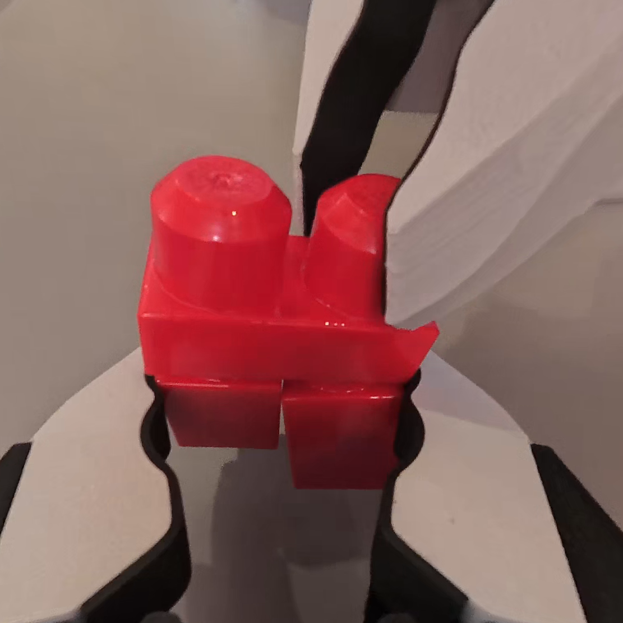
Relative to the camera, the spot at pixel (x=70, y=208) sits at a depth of 256 mm.
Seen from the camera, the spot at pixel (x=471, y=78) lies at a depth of 68 mm.
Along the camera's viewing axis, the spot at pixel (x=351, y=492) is 164 mm out.
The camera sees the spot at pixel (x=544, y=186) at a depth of 63 mm.
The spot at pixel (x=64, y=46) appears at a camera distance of 333 mm.
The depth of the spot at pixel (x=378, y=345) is 96 mm.
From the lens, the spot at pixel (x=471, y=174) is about 66 mm away.
